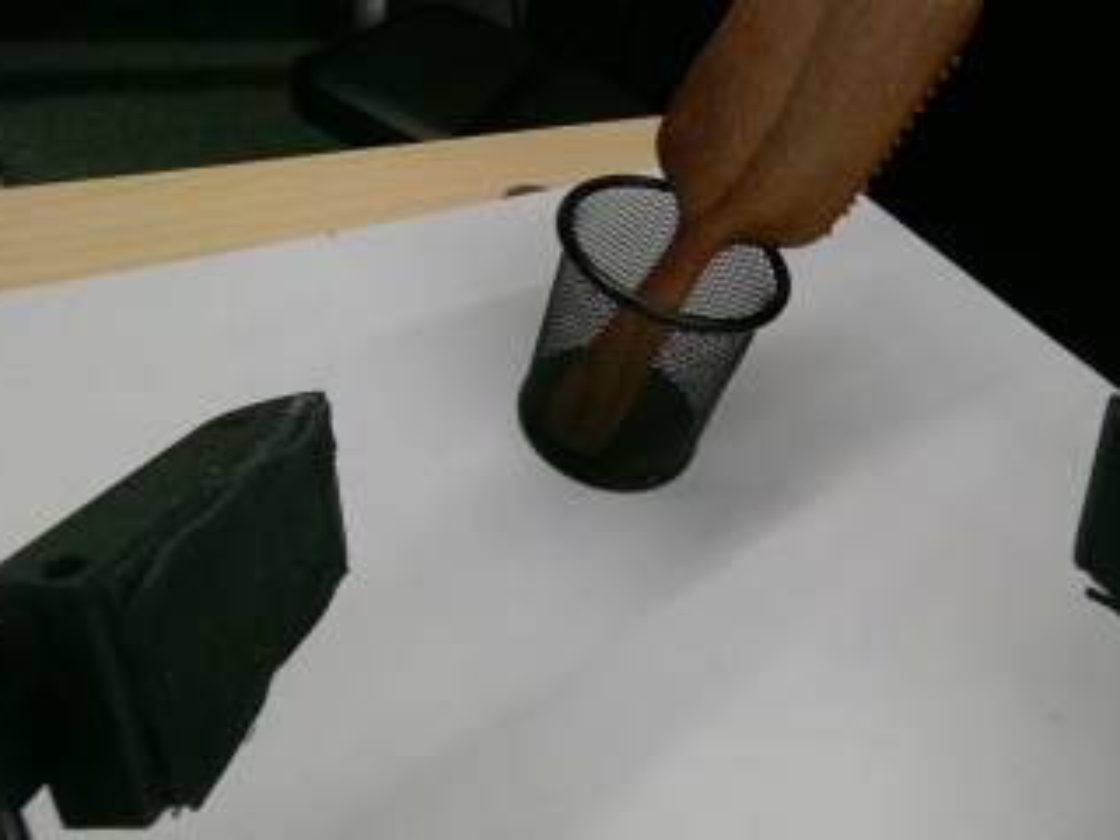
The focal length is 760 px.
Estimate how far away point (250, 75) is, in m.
1.604
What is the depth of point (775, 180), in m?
0.286
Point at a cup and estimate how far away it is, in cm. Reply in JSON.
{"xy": [617, 211], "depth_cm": 30.7}
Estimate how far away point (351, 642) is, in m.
0.246
